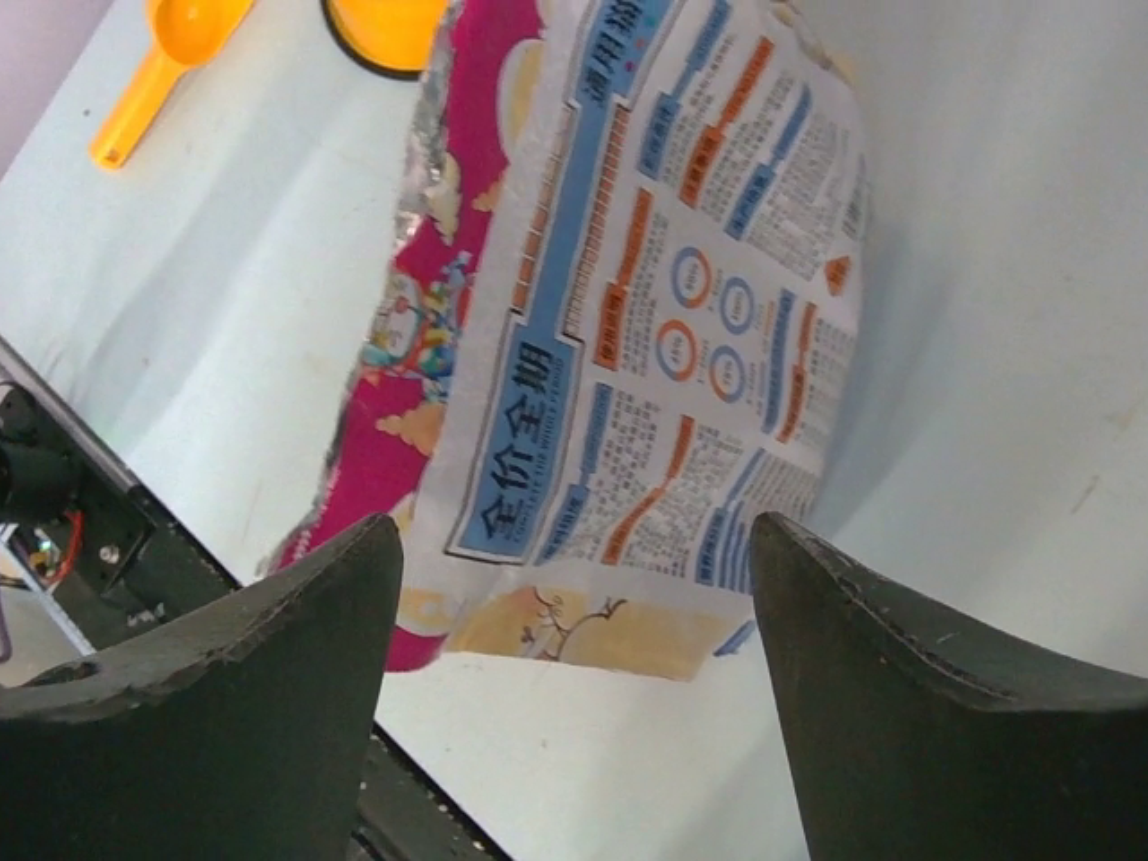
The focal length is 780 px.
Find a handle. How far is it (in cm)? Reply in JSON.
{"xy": [158, 72], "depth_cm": 62.9}
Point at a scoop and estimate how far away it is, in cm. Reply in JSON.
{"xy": [196, 45], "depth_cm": 62.4}
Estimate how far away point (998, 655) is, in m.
0.08
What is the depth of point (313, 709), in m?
0.10
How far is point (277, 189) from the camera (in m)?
0.61
